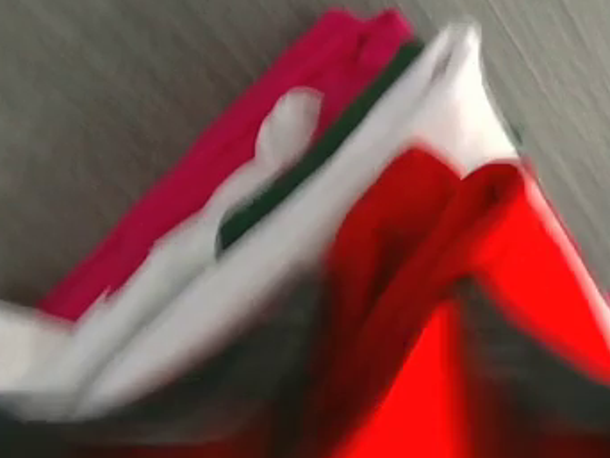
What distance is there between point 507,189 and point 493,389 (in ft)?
0.250

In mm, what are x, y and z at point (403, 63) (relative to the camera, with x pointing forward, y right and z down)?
(183, 26, -44)

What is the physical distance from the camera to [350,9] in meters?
0.245

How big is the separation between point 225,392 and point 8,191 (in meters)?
0.171

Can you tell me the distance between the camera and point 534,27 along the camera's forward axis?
0.277 metres

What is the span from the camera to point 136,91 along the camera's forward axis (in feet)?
0.757

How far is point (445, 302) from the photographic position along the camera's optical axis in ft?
0.394

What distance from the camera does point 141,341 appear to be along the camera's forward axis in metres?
0.181

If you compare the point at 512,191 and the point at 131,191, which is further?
the point at 131,191

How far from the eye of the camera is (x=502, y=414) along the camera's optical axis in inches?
2.66

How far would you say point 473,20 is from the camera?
26.6 cm

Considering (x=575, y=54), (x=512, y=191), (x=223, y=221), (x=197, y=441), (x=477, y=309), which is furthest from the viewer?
(x=575, y=54)

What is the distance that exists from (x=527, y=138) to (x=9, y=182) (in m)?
0.203

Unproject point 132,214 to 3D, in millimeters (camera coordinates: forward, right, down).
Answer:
(245, -57, -5)

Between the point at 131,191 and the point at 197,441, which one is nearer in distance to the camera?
the point at 197,441

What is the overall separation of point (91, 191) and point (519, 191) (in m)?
0.147

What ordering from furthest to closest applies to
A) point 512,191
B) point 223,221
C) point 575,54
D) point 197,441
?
point 575,54 → point 223,221 → point 512,191 → point 197,441

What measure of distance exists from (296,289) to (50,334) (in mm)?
129

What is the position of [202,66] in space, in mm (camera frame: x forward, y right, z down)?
(235, -33, -54)

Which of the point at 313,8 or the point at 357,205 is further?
the point at 313,8

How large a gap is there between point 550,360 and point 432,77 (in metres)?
0.100

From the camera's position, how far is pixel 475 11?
0.264m

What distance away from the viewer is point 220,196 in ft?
0.704
